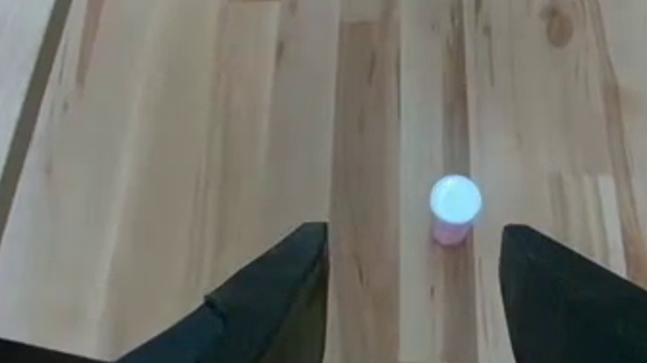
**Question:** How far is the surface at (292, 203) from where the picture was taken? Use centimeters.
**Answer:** 39.5 cm

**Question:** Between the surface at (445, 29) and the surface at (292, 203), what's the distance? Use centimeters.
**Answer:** 15.9 cm

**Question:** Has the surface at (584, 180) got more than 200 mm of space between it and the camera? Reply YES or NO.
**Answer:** YES

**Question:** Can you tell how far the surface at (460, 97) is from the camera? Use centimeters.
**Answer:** 40.5 cm

